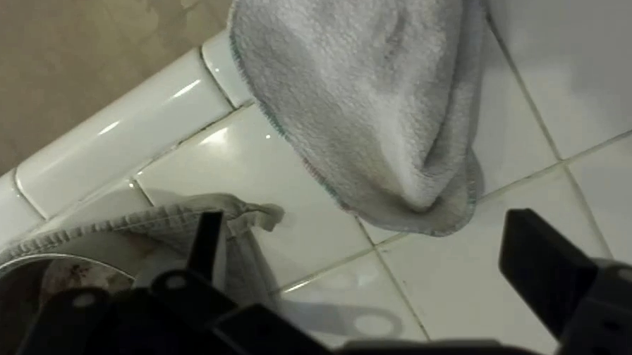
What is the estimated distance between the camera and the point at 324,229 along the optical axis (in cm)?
31.7

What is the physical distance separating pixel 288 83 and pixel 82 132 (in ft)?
0.450

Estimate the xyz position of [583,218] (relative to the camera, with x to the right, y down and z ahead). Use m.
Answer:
(0.144, 0.022, 0.296)

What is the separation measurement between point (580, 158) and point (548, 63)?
0.054 meters

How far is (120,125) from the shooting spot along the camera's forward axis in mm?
307

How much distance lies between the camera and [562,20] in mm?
263

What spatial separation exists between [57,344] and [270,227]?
0.223 metres

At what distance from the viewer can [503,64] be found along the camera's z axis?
10.73 inches

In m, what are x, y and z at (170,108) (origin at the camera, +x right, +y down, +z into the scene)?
(-0.087, -0.041, 0.300)

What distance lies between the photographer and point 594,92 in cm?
27.3

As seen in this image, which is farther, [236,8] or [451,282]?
[451,282]

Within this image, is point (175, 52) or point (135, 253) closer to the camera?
point (135, 253)

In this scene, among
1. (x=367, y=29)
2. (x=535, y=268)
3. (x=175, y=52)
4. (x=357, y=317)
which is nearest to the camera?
(x=535, y=268)

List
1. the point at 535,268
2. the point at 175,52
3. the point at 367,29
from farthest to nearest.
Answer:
the point at 175,52
the point at 367,29
the point at 535,268

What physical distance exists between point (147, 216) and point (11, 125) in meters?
1.305

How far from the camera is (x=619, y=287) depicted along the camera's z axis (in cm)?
11.8

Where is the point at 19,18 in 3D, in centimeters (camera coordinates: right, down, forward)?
(-77.3, -41.5, 127.7)

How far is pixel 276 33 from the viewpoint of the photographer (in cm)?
27.2

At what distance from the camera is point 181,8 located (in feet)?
3.972

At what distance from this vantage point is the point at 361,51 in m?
0.265

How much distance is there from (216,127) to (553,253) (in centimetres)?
20.8

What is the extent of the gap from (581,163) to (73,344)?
269 millimetres
